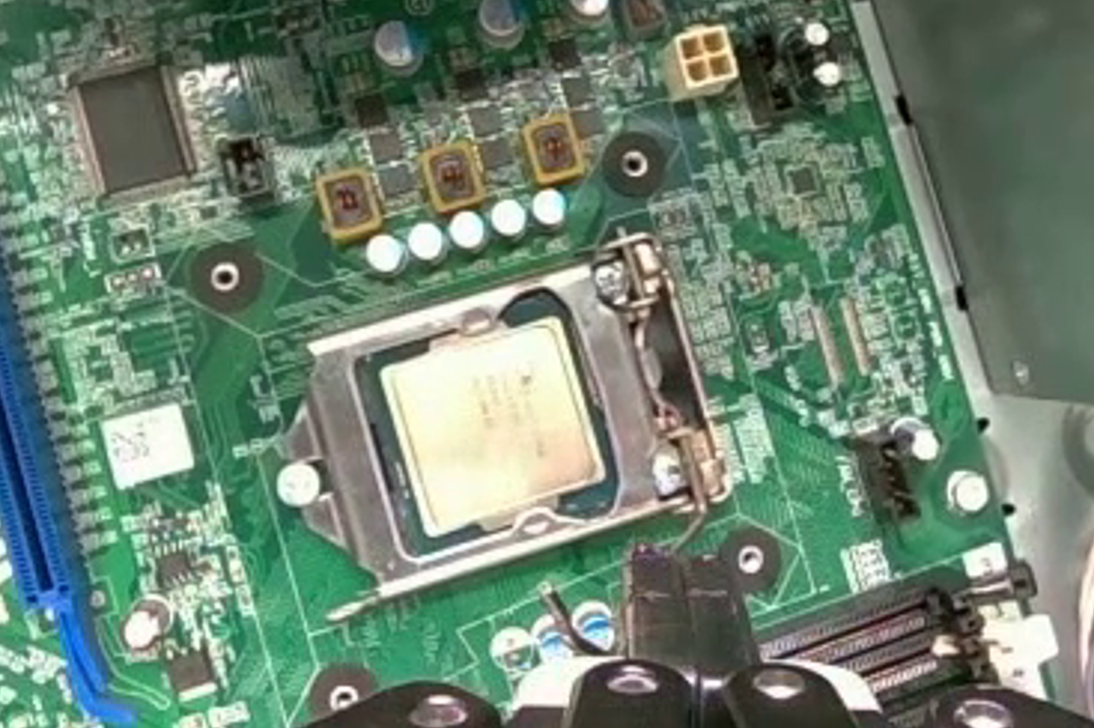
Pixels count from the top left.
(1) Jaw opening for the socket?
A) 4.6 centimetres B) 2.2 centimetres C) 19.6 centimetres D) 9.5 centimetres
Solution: A)
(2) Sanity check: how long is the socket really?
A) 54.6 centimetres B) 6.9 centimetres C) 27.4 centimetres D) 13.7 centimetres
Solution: B)
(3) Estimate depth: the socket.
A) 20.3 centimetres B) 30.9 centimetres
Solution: A)
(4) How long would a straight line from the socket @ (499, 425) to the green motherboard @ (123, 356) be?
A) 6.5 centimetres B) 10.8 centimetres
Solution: A)
